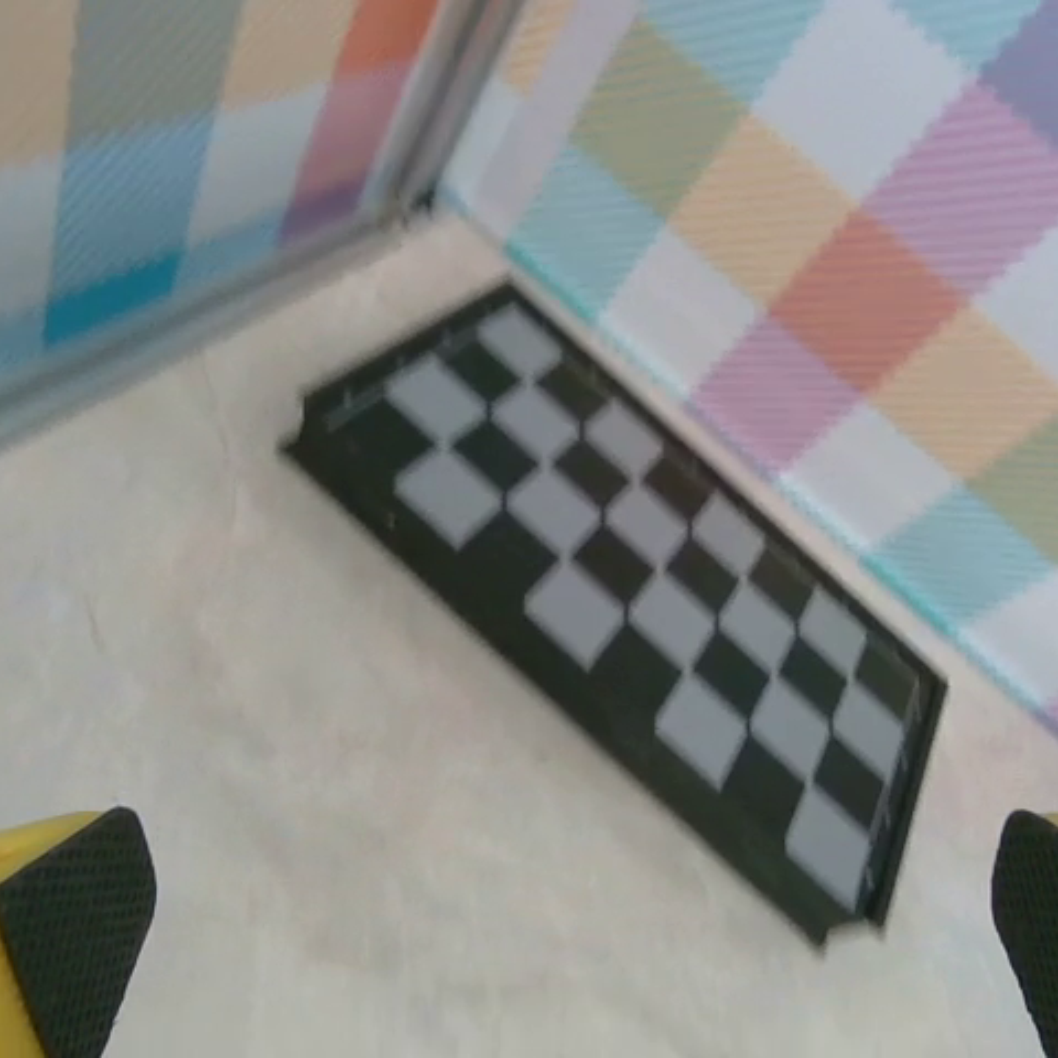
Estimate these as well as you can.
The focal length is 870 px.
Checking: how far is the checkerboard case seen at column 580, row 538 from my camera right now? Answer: ~42.6cm
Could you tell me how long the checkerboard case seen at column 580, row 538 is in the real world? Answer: ~35.0cm
